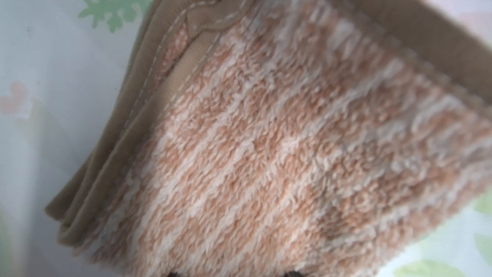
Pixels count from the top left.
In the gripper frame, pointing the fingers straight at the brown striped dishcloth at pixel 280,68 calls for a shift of 1.6 centimeters to the right and 8.0 centimeters up.
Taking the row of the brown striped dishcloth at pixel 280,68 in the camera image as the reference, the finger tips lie below it.
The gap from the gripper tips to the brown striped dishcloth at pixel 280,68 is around 8.3 centimeters.
